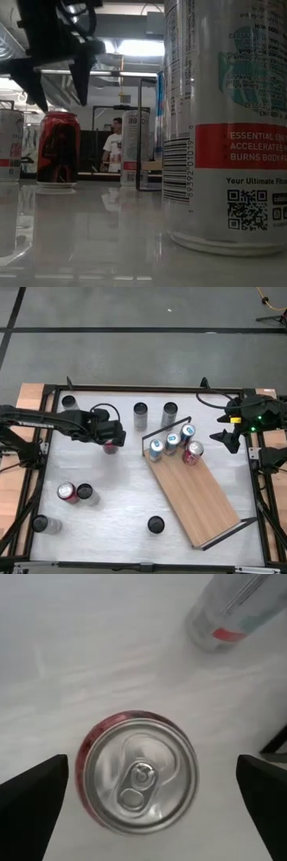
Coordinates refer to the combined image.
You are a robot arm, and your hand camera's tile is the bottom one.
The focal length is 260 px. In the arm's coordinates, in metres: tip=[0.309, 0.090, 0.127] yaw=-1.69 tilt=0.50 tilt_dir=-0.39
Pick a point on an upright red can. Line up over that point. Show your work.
Upright red can: pixel (138, 772)
Where the gripper would land: (146, 764)
Gap right in the picture ≈ -0.004 m
Gap up in the picture ≈ -0.003 m
Picture right, in the arm's axes = (cos(yaw), sin(yaw)) = (cos(-1.69), sin(-1.69)) = (-0.119, -0.993)
Picture up, in the arm's axes = (-sin(yaw), cos(yaw)) = (0.993, -0.119)
Move = gap right * picture right + gap up * picture up = -0.004 * (-0.119, -0.993) + (-0.003) * (0.993, -0.119) = (-0.003, 0.004) m
New position = tip + move = (0.309, 0.090) + (-0.003, 0.004) = (0.306, 0.094) m
Length of the move = sqrt((-0.003)^2 + 0.004^2) = 0.005 m
Lined up already (within 0.02 m)? 0.005 < 0.02, so yes
